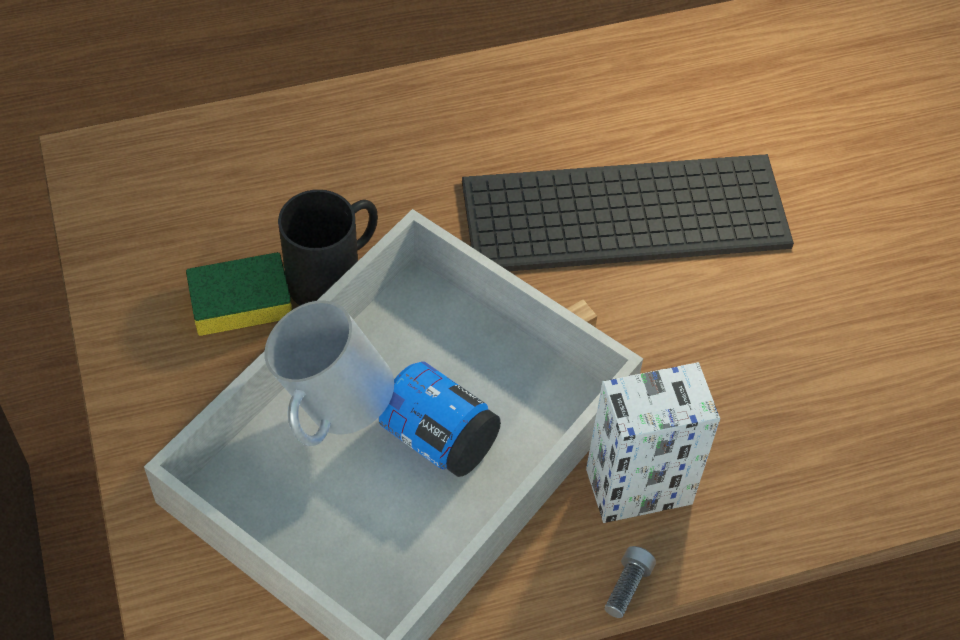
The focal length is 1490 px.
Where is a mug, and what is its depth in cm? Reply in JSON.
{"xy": [320, 229], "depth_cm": 161.3}
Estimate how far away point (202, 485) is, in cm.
148.6
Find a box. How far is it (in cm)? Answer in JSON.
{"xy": [651, 441], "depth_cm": 135.5}
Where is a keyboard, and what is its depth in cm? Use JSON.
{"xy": [626, 213], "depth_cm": 167.5}
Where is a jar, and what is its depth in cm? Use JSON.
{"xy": [440, 419], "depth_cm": 144.9}
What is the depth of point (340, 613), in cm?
133.9
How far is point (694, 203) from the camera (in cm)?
168.5
